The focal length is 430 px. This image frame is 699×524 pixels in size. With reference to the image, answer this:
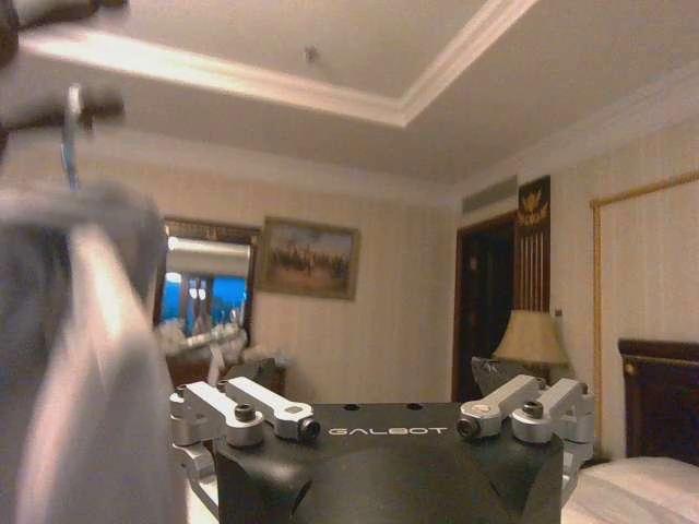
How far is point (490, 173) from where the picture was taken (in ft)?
11.535

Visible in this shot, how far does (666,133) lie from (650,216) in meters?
0.425

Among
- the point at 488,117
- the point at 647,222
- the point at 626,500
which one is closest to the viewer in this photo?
the point at 626,500

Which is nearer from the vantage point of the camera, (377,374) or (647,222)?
(647,222)

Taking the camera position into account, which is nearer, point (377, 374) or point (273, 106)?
point (273, 106)

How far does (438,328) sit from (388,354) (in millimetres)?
542

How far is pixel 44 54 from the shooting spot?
7.553ft

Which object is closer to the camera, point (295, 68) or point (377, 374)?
point (295, 68)

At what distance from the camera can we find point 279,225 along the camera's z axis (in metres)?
3.531

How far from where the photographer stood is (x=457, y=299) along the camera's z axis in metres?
3.868

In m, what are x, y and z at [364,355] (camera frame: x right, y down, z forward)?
(0.114, 0.746, 3.646)

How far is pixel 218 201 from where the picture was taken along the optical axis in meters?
3.405

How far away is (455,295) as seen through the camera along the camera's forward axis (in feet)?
12.770

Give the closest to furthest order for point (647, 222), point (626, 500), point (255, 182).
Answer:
point (626, 500)
point (647, 222)
point (255, 182)

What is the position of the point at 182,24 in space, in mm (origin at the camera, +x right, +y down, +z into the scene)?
(-848, -1228, 2156)

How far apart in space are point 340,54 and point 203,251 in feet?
5.824

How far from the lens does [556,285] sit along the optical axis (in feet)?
9.097

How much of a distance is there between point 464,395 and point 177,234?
268.9cm

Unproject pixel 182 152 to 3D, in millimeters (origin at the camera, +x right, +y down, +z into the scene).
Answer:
(-1316, -903, 3360)

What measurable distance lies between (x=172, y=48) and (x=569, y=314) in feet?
9.160

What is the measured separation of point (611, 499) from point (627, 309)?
1.175 metres

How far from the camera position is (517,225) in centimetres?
318.2

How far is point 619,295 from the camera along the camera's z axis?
2.327 meters
